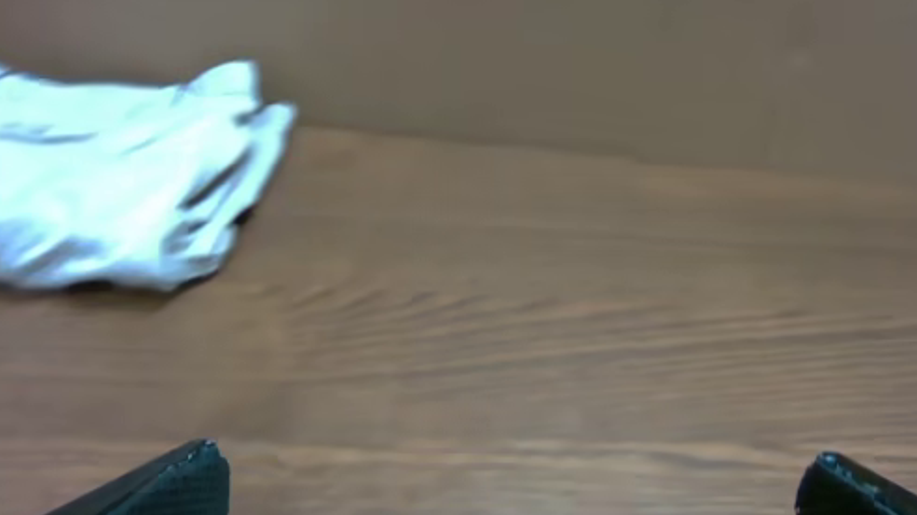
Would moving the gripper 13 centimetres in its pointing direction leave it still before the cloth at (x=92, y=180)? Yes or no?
Yes.
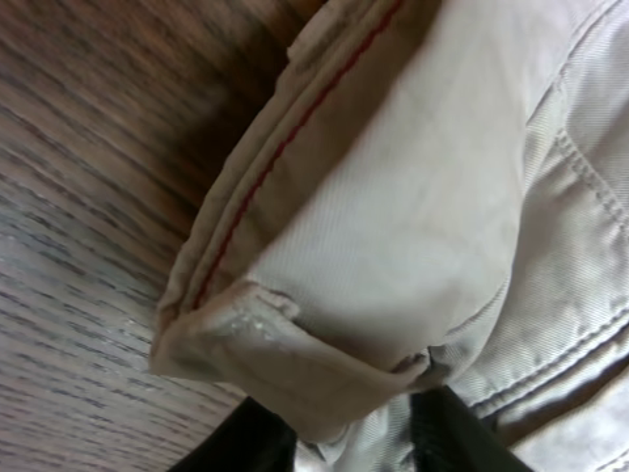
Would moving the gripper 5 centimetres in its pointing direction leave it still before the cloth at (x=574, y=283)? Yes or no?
No.
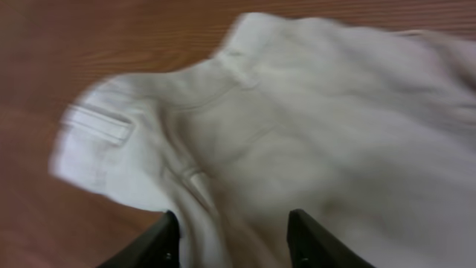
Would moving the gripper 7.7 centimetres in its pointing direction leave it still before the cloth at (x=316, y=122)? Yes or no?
Yes.
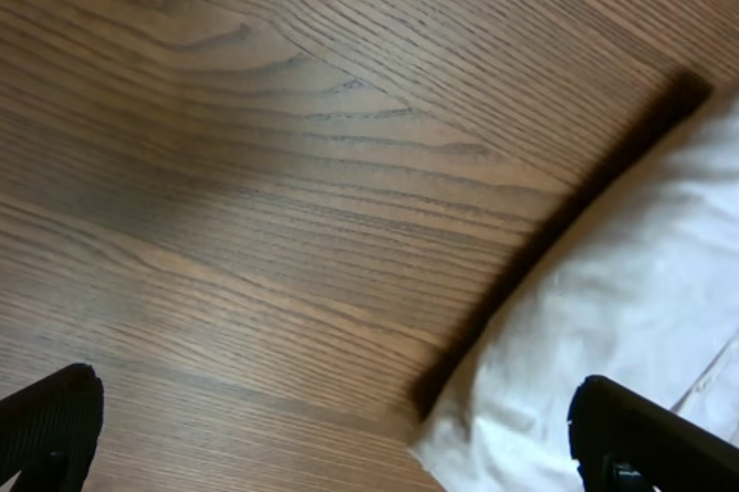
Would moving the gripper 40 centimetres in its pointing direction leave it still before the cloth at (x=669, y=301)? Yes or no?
No.
